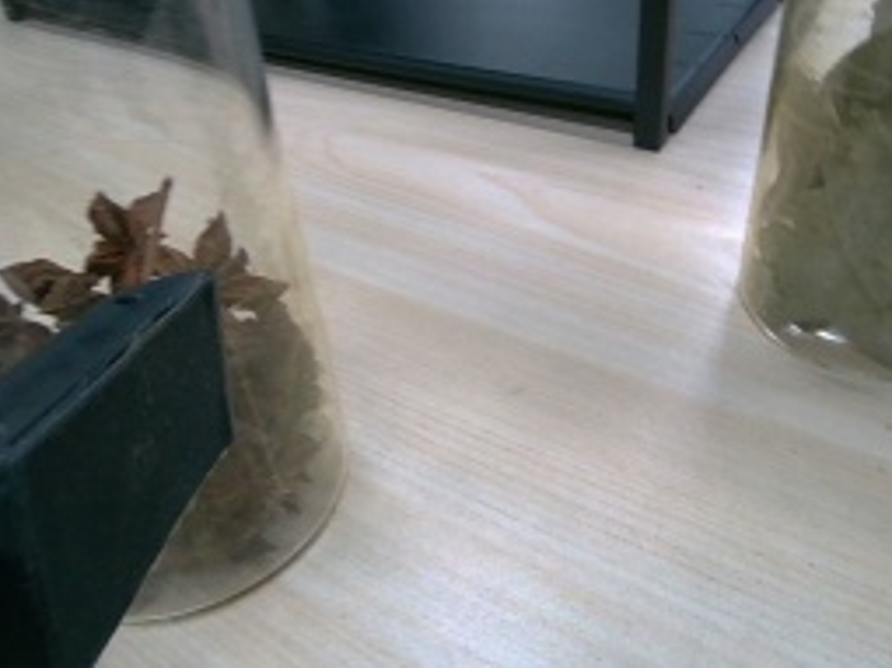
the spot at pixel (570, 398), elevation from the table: 0cm
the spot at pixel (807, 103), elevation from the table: 6cm
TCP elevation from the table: 6cm
